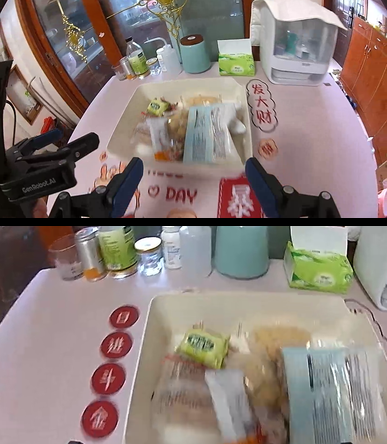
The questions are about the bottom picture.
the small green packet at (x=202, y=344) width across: 6.4 centimetres.
